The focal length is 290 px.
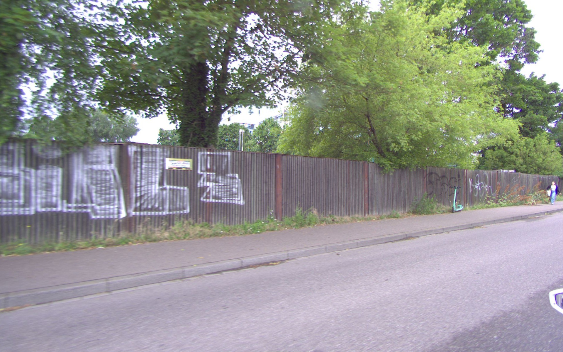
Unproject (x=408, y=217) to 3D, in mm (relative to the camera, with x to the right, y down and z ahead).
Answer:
(4607, 1399, 10687)

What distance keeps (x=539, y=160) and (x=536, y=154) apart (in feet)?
2.46

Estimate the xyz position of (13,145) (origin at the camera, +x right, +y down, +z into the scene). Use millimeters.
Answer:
(-4936, -578, 5269)

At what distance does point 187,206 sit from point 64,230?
239cm

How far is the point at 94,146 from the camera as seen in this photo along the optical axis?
19.4ft

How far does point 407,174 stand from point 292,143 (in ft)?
16.8

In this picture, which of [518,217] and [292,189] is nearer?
[292,189]

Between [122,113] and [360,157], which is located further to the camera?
[360,157]

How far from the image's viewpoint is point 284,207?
28.3 ft

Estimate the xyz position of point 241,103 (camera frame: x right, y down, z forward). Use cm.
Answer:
(-86, -146, 586)

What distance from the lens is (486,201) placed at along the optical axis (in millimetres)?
17102

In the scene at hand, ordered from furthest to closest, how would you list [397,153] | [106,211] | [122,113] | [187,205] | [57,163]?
1. [397,153]
2. [122,113]
3. [187,205]
4. [106,211]
5. [57,163]

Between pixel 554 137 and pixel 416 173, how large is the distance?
33.5 m

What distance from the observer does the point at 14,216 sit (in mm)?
5346

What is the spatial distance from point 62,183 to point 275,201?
5.00 m

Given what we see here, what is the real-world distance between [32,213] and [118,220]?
1.43 meters

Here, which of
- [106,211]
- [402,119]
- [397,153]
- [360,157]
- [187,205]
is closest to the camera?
[106,211]

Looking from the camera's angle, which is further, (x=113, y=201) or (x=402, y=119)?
(x=402, y=119)

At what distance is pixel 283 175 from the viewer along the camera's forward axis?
8.64 metres

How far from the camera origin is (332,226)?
8.35m

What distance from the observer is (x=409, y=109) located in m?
8.22

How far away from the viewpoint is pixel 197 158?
7162mm

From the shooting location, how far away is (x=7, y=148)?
527 centimetres
